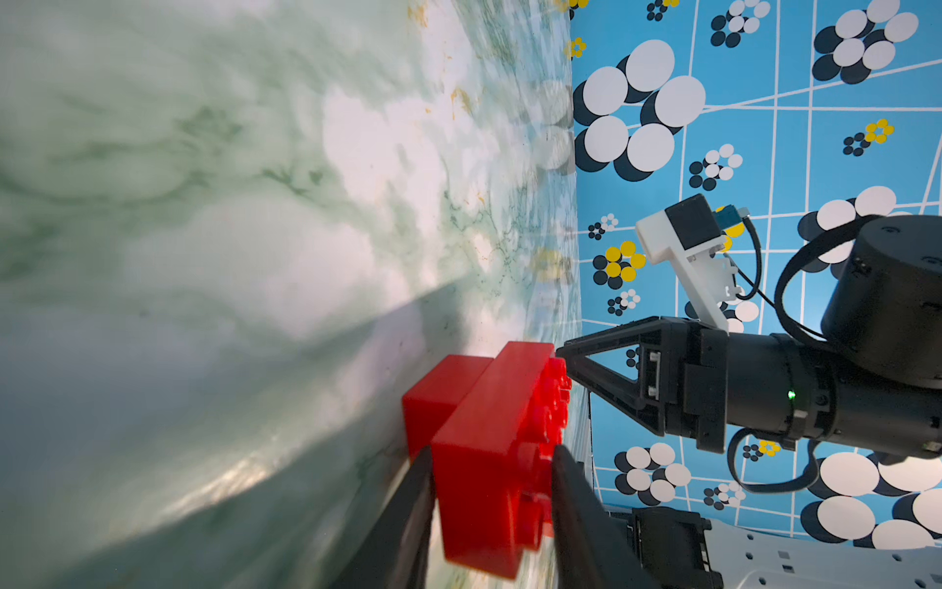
### Compute the x-y correction (gripper frame, no approach) needed to point the gripper at the joined short brick located at <437, 393>.
The move is 0.015 m left and 0.011 m up.

### How much left-right adjustment before the fingers are lined up with the long brick located at <479, 499>?
Estimate: 0.002 m left.

### What's the approach-axis offset to the joined short brick located at <437, 393> from the fingertips?
That'd be 0.014 m.

